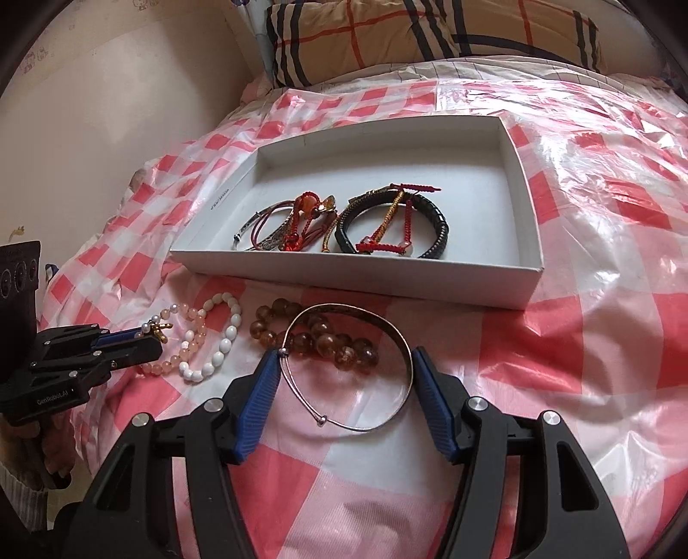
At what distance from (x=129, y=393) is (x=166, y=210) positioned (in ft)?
1.350

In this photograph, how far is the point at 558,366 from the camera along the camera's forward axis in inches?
3.50

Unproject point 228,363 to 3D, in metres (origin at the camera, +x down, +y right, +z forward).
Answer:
(0.047, -0.074, 0.152)

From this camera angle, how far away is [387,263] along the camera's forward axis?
0.412ft

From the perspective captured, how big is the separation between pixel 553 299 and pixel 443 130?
18.8cm

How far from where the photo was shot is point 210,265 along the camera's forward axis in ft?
0.663

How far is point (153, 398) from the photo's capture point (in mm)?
132

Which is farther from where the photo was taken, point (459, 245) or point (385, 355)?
point (459, 245)

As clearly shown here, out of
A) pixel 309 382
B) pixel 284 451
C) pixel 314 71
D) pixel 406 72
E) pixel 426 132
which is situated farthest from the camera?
pixel 314 71

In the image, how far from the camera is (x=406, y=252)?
0.158 meters

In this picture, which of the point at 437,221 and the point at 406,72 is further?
the point at 406,72

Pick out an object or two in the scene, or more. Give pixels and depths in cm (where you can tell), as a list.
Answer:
- pink bead bracelet (191,339)
- brown bead bracelet (326,344)
- white bead bracelet (224,344)
- plaid pillow (430,34)
- wall (86,107)
- white box (356,270): 14.0 cm

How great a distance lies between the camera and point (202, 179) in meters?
0.413

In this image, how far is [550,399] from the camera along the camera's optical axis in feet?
0.270

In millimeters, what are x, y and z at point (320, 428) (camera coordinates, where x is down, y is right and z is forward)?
(66, -12, 111)

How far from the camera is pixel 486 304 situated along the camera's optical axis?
123mm

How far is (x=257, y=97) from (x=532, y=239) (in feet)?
3.353

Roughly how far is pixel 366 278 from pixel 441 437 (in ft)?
0.301
